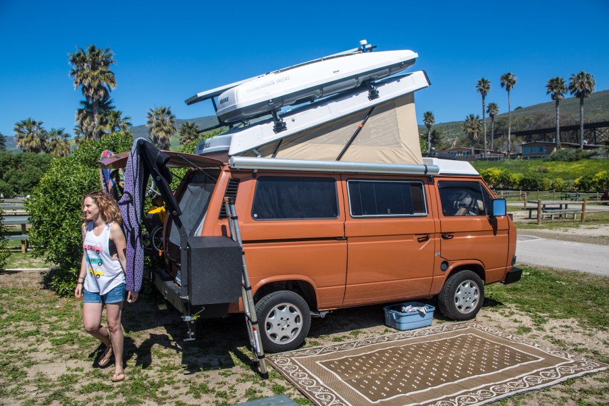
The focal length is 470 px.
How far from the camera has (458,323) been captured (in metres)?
6.73

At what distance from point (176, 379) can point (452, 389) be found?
2764mm

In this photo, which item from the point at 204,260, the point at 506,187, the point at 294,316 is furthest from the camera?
the point at 506,187

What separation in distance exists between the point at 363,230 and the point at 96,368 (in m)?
3.39

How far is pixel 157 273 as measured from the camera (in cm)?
602

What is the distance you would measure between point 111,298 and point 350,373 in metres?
2.56

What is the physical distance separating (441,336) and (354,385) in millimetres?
2008

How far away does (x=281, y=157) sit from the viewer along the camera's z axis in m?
6.11

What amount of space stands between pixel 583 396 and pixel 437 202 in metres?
2.93

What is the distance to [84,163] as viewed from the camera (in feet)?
29.5

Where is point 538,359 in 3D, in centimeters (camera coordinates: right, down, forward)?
(271, 181, 543)

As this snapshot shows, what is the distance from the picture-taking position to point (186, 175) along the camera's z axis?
6359 mm

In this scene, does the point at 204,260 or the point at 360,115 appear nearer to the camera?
the point at 204,260

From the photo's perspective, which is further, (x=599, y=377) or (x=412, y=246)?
(x=412, y=246)

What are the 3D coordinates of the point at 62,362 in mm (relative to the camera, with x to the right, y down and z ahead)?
(-2614, 1721, 5062)

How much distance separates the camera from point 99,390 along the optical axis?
444cm

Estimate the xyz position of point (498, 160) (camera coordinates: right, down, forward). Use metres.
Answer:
(31.70, -6.95, 76.56)

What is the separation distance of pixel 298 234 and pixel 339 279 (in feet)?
2.64

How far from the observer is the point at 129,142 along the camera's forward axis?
9.64m

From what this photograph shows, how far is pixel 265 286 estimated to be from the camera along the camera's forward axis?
5.42m

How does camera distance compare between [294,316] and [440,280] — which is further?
[440,280]

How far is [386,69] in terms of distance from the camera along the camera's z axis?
6641mm

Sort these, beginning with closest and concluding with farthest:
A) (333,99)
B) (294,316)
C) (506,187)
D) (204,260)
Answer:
(204,260)
(294,316)
(333,99)
(506,187)
